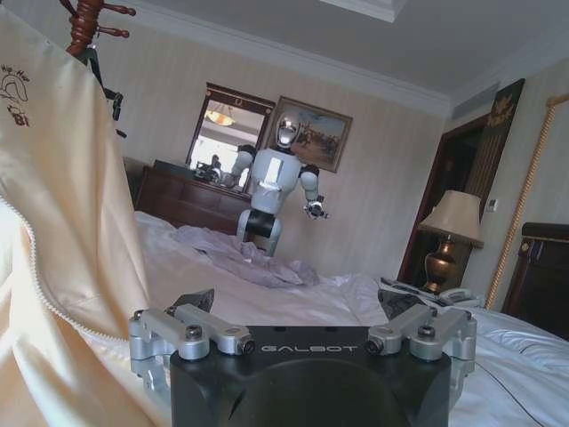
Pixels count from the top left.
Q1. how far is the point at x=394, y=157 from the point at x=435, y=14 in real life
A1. 4.8 feet

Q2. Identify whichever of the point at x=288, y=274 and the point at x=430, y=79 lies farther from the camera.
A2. the point at x=430, y=79

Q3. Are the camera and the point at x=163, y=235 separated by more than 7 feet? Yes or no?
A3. no

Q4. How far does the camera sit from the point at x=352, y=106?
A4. 12.1 feet

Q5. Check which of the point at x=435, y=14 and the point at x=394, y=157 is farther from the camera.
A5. the point at x=394, y=157

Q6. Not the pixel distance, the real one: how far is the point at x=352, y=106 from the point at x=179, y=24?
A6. 6.7 feet

